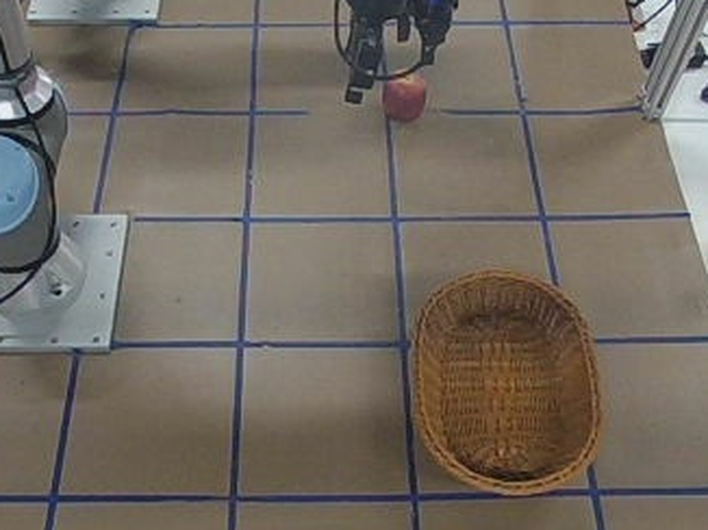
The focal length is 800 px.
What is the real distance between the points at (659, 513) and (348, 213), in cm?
64.9
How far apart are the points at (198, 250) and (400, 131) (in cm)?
42.7
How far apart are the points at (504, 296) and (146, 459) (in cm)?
56.4
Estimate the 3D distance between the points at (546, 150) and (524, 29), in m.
0.318
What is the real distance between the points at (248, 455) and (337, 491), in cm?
13.2
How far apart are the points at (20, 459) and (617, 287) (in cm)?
90.9
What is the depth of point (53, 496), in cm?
106.7
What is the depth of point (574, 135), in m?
1.391
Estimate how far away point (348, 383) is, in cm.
114.8
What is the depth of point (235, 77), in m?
1.463
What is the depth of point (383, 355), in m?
1.169
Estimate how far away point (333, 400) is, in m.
1.134
